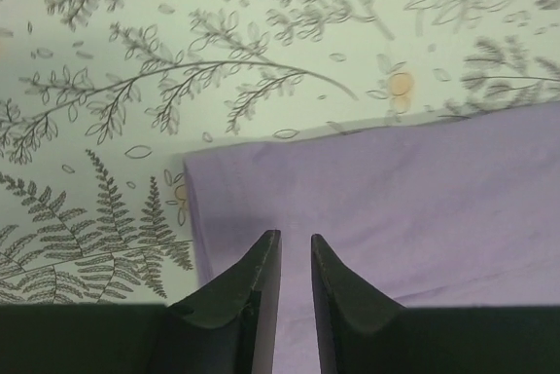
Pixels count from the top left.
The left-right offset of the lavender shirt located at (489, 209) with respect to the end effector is 11.7 centimeters right.
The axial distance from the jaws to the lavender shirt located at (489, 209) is 5.7 centimeters.
